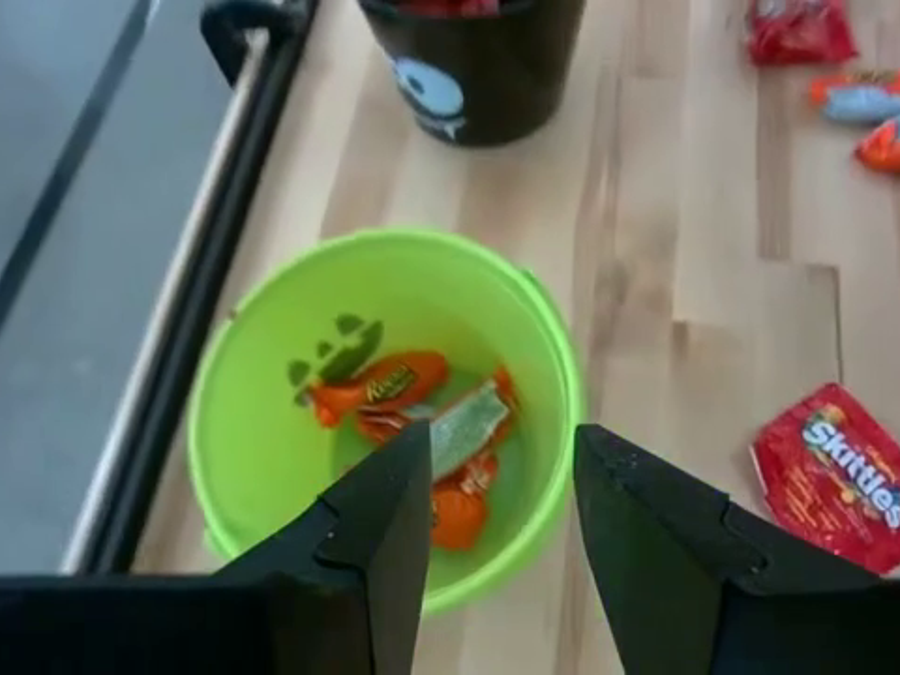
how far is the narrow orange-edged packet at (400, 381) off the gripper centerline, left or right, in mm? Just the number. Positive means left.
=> 37
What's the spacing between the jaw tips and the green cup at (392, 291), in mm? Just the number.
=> 184
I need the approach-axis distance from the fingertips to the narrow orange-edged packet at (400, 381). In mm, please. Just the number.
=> 196
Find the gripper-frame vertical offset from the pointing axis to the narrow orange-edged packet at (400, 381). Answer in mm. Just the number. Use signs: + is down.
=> 72
